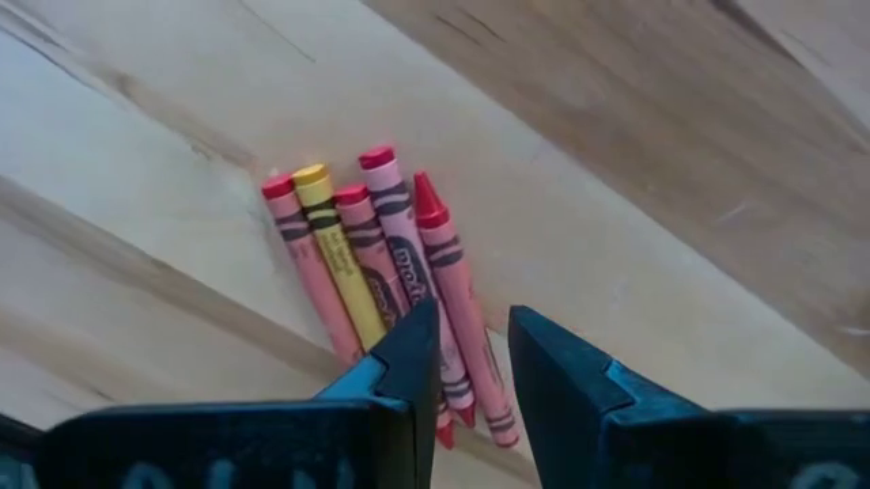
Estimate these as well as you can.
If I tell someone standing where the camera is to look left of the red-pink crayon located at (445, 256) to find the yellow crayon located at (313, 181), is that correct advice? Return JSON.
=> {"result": "yes"}
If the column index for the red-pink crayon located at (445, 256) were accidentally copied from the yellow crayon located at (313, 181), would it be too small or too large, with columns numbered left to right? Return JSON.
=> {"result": "too small"}
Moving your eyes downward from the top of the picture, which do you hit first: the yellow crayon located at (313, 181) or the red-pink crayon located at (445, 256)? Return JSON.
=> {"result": "the yellow crayon"}
